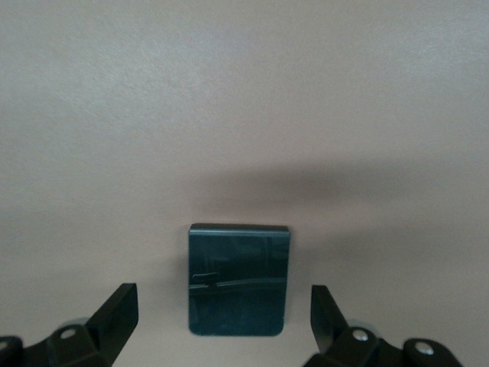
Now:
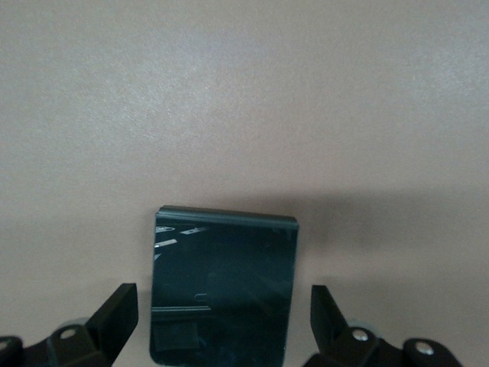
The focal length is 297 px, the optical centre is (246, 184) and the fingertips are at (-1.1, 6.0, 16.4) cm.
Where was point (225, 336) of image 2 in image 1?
[240, 308]
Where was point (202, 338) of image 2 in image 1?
[224, 310]
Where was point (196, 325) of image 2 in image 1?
[220, 300]
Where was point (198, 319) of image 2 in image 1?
[220, 293]
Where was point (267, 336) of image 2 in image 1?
[270, 308]
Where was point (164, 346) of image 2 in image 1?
[199, 316]
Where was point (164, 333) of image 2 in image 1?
[199, 304]
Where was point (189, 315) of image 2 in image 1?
[215, 293]
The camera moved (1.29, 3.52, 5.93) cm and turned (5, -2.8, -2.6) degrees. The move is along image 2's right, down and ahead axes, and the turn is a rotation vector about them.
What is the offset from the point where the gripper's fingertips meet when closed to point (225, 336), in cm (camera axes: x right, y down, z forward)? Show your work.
In image 1: (240, 308)
Lens distortion: small
With the camera's turn undone = (240, 308) rotated by (-5, 2.8, 2.6) degrees = (248, 340)
Shift in x = 248 - 225 = 23 px
Pixels from centre = 248 - 246 = 2 px
Depth = (focal length * move right - pixels from centre * move ahead) / shift = (297 * 1.29 - 2 * 5.93) / 23 = (383.13 - 11.86) / 23 = 371.27 / 23 = 16.1 cm
Right of the camera = (x - centre x) * depth / focal length = (225 - 246) * 16.1 / 297 = -1.1 cm
Down from the camera = (y - centre y) * depth / focal length = (336 - 184) * 16.1 / 297 = 8.2 cm
From the fingertips = (right, down, depth) - fingertips = (-1.1, 8.2, 16.1) - (-1.1, 6.0, 16.4) = (0.0, 2.2, -0.3) cm
Between the fingers? no
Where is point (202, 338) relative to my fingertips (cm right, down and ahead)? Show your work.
In image 1: (224, 310)
Lens distortion: small
With the camera's turn undone = (224, 310) rotated by (-5, 2.8, 2.6) degrees = (231, 341)
Shift in x = 231 - 202 = 29 px
Pixels from centre = 231 - 246 = -15 px
Depth = (focal length * move right - pixels from centre * move ahead) / shift = (297 * 1.29 - (-15) * 5.93) / 29 = (383.13 - (-88.95)) / 29 = 472.08 / 29 = 16.3 cm
Right of the camera = (x - centre x) * depth / focal length = (202 - 246) * 16.3 / 297 = -2.4 cm
Down from the camera = (y - centre y) * depth / focal length = (338 - 184) * 16.3 / 297 = 8.5 cm
From the fingertips = (right, down, depth) - fingertips = (-2.4, 8.5, 16.3) - (-1.1, 6.0, 16.4) = (-1.3, 2.5, -0.1) cm
Between the fingers? no
